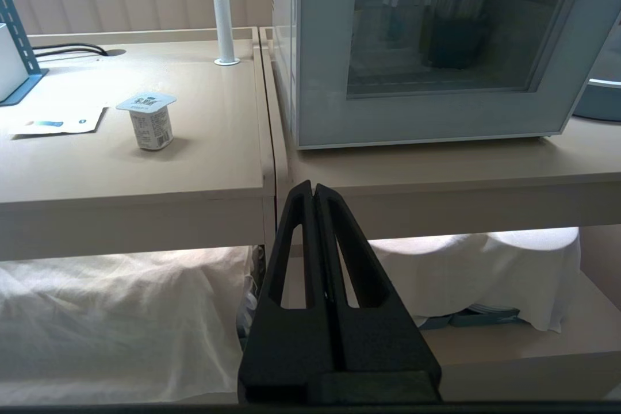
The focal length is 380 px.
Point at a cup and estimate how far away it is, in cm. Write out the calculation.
Pixel: (149, 121)
Endpoints: (140, 93), (169, 143)
Apparent span = √((169 - 140)² + (143 - 93)²) = 58 px
True span ≈ 7.7 cm
Distance = focal length · true span / apparent span = 380 · 7.7 / 58 = 50.4 cm
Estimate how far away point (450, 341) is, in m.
0.851
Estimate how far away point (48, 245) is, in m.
0.491
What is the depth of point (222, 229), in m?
0.497
